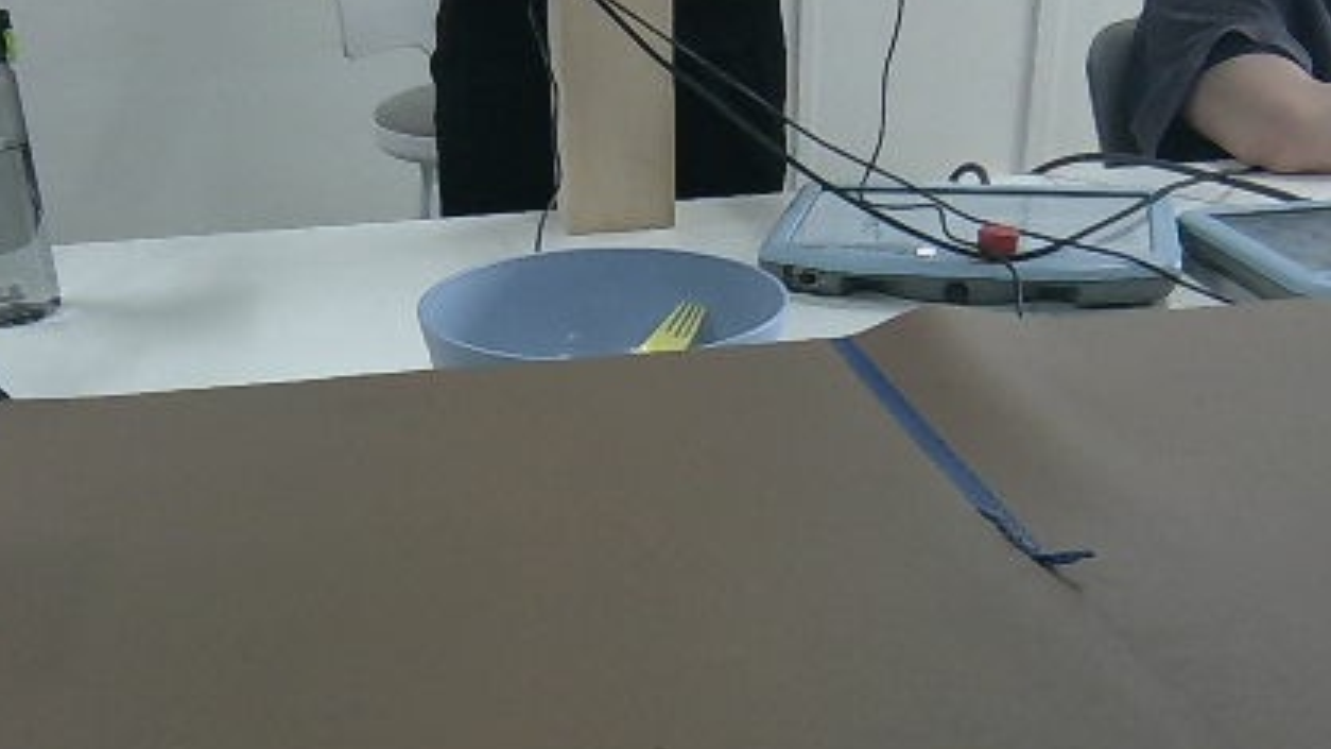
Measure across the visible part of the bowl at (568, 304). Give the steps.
True size ≈ 19.6 cm
Edge pixels: (418, 316), (780, 288)
Size in the image = sqrt((780 - 418)^2 + (316 - 288)^2) = 363 px
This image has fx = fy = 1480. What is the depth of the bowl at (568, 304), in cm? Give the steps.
Depth = focal length * true size / size in the image = 1480 * 19.6 / 363 = 79.9 cm
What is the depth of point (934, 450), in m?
0.58
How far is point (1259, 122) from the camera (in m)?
1.35
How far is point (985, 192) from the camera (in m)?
1.21
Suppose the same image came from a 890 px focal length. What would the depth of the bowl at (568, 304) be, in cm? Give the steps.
Depth = focal length * true size / size in the image = 890 * 19.6 / 363 = 48.1 cm
